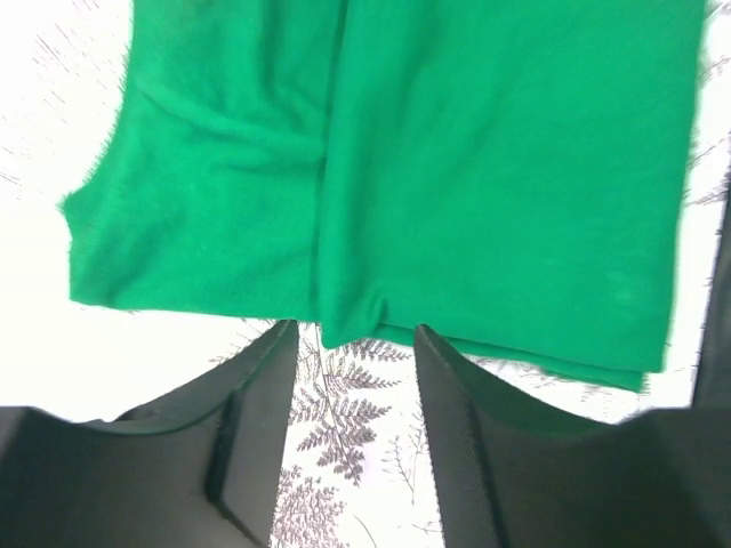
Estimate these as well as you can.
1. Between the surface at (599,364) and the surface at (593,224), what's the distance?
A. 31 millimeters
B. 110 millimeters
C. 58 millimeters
C. 58 millimeters
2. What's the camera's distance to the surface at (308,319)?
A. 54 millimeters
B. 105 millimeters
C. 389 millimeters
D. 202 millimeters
D. 202 millimeters
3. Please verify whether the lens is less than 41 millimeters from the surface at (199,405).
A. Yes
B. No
B. No
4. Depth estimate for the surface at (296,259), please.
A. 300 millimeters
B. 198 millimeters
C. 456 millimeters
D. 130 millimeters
B. 198 millimeters
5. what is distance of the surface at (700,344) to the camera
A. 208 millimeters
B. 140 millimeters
A. 208 millimeters
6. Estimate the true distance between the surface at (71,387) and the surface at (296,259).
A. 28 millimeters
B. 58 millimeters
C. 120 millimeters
C. 120 millimeters
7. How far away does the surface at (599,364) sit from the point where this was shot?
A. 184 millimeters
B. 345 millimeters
A. 184 millimeters
